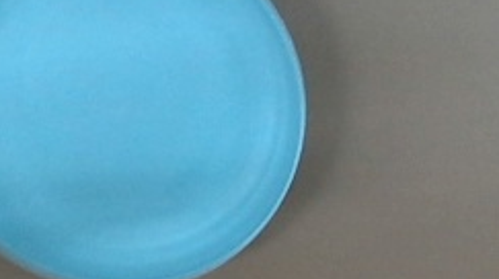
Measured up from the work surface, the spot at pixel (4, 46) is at 0.000 metres.
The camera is 0.401 metres above the work surface.
